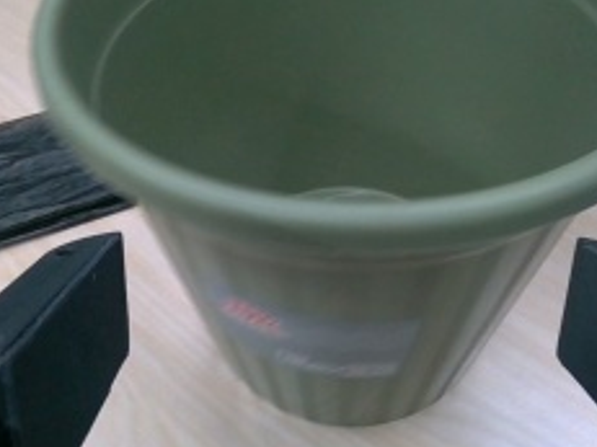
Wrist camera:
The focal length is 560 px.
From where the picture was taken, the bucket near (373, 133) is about 13.3 in away.
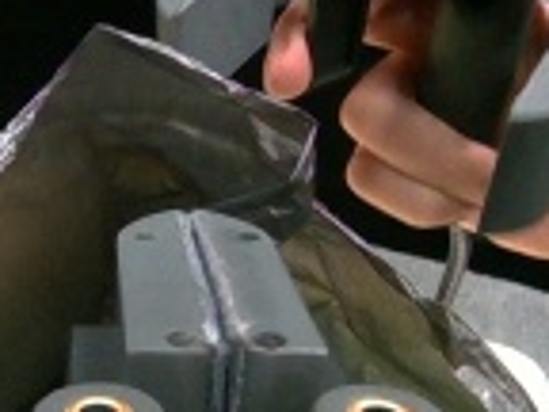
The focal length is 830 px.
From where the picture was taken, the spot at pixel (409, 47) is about 9.8 in away.
